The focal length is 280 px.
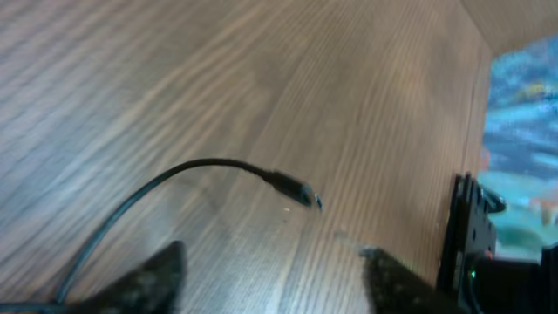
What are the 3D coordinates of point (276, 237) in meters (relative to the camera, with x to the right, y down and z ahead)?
(-0.003, 0.065, 0.231)

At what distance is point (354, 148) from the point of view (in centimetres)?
30.6

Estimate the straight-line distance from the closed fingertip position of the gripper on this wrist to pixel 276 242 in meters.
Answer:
0.14

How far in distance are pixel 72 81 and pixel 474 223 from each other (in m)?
0.45

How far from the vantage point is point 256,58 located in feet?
0.85

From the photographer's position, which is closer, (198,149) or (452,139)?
(198,149)

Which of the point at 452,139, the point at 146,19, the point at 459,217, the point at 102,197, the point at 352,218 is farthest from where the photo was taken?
the point at 452,139

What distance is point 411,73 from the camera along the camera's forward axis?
0.41 meters

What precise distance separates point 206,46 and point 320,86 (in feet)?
0.41

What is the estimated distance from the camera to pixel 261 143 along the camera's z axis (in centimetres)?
24.2

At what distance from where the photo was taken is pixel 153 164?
191 mm

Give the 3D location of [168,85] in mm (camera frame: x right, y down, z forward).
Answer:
(-82, -53, 208)

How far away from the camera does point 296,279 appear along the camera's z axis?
233 mm

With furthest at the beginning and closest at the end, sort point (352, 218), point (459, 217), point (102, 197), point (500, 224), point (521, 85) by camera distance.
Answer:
point (500, 224) > point (521, 85) > point (459, 217) > point (352, 218) > point (102, 197)

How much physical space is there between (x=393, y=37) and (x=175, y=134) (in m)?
0.35

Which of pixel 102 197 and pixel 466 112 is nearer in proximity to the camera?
pixel 102 197

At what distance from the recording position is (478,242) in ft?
1.17

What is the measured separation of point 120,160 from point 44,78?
0.06 m

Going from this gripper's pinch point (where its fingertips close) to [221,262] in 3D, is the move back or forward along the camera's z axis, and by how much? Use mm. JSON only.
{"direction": "forward", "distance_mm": 107}

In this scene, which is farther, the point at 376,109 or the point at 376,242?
the point at 376,109

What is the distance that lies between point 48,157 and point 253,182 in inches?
5.22

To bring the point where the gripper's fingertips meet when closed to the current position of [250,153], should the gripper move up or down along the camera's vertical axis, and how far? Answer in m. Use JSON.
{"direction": "up", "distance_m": 0.037}

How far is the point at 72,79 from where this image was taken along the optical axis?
0.17 metres

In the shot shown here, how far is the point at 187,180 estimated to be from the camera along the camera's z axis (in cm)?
20.1

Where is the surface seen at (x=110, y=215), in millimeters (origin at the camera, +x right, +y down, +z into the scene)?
(-103, 35, 171)

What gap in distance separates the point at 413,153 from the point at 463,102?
20.9 centimetres

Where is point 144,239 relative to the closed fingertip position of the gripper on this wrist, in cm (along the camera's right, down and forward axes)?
(-8.5, 1.8, 8.4)
